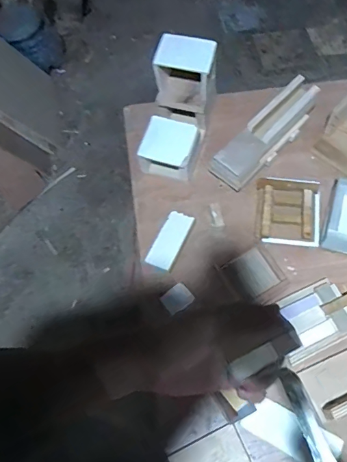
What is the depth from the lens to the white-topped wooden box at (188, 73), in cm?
86.7
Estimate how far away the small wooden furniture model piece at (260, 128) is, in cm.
89.8
